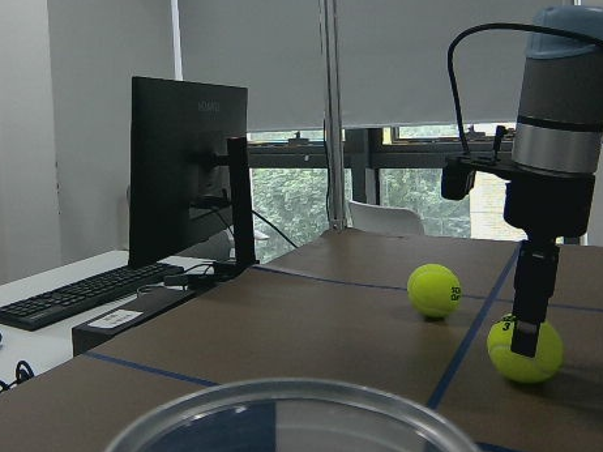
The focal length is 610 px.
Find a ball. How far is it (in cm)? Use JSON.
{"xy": [432, 285], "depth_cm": 78.0}
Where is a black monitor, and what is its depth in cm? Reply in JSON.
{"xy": [189, 160], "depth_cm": 115.2}
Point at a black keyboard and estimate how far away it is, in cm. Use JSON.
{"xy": [29, 314], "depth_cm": 115.0}
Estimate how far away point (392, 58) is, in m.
2.527
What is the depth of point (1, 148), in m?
2.389
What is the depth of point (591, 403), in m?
0.552
